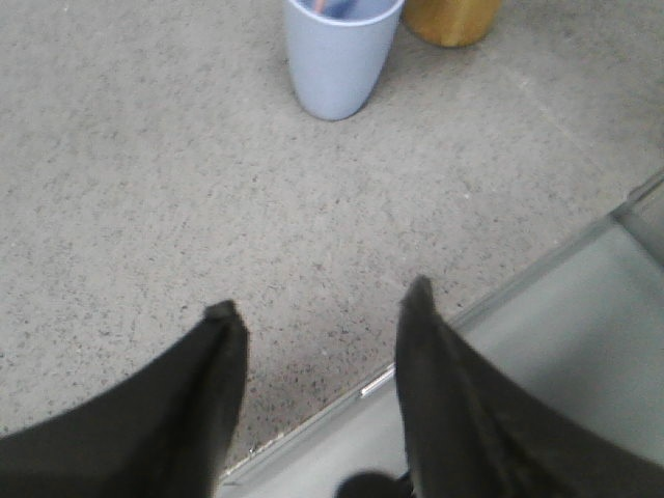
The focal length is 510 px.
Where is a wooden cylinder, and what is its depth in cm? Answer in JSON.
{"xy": [448, 23], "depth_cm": 42.0}
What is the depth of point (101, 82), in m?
0.40
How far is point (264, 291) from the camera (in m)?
0.33
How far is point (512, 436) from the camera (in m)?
0.07
